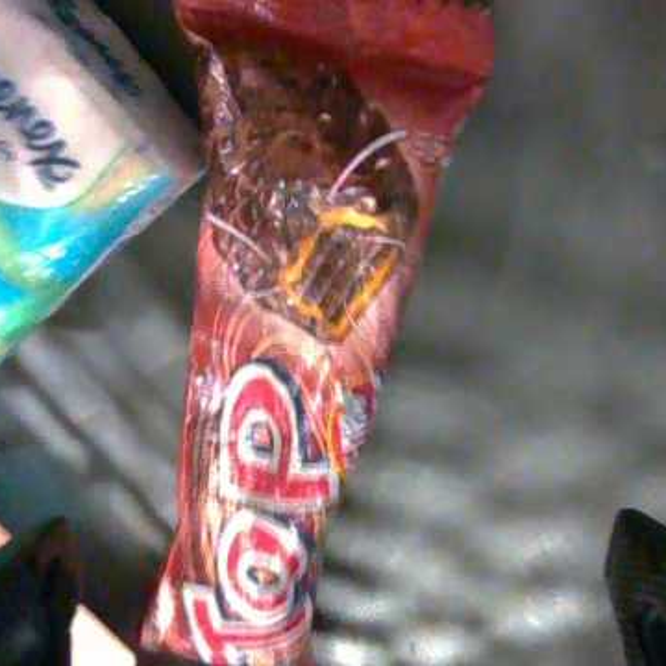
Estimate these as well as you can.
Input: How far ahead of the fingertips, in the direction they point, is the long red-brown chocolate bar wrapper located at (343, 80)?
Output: 1.2 inches
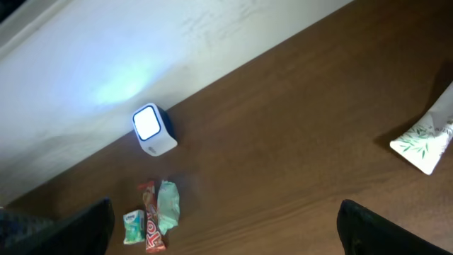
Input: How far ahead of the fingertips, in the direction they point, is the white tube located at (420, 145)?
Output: 10.7 inches
